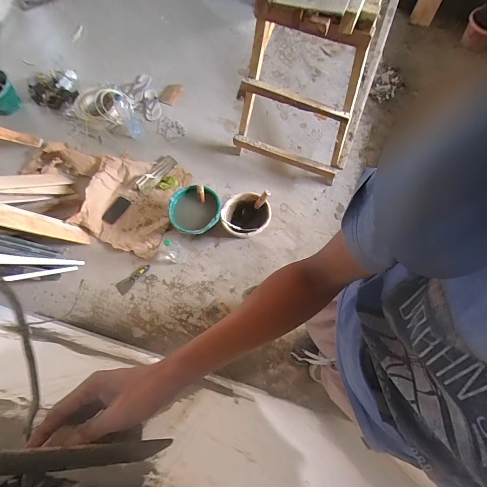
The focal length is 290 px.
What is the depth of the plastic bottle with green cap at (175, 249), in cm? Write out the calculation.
Edges: (164, 239), (184, 261)
Actual size parallel to the image plane ≈ 15.2 cm
Size in pixels = √((184 − 164)² + (261 − 239)²) = 30 px
Distance from the camera = focal length × actual size ÷ size in pixels = 290 × 15.2 ÷ 30 = 146.9 cm
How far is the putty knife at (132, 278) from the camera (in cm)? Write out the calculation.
Edges: (118, 291), (148, 264)
Actual size parallel to the image plane ≈ 22.0 cm
Size in pixels = √((148 − 118)² + (291 − 264)²) = 40 px
Distance from the camera = focal length × actual size ÷ size in pixels = 290 × 22.0 ÷ 40 = 159.5 cm
